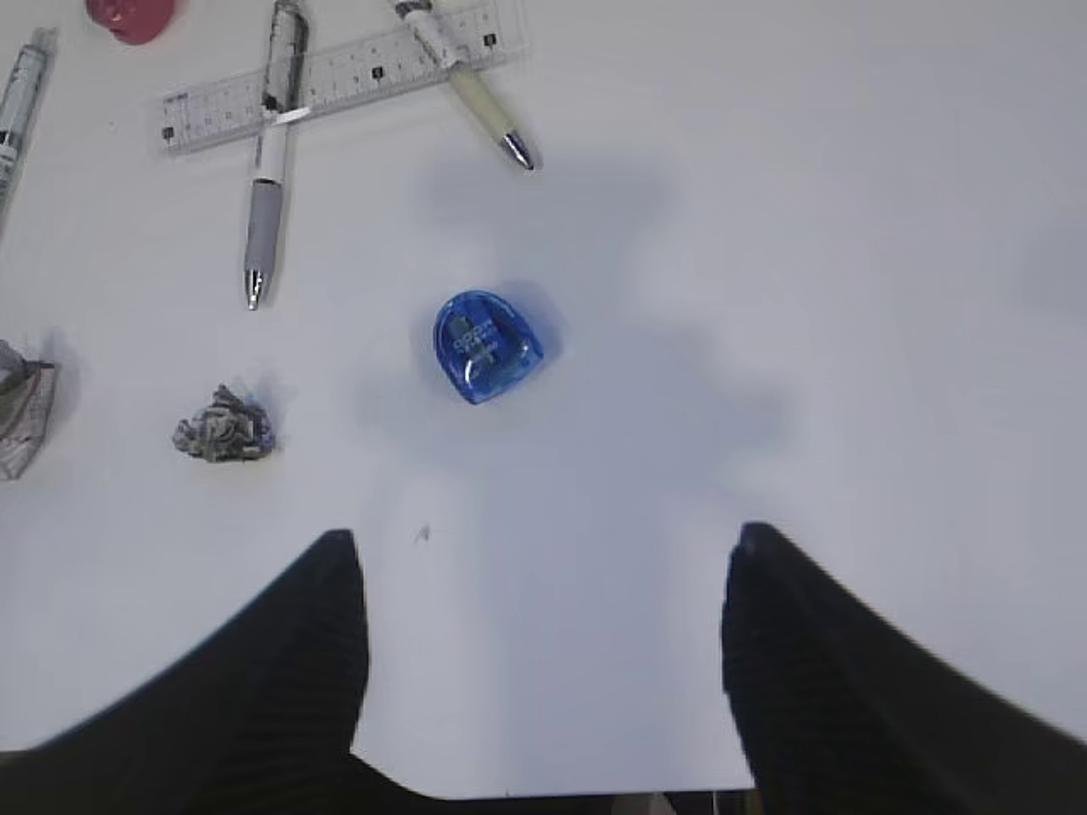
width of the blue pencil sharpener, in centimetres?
about 3.5 cm
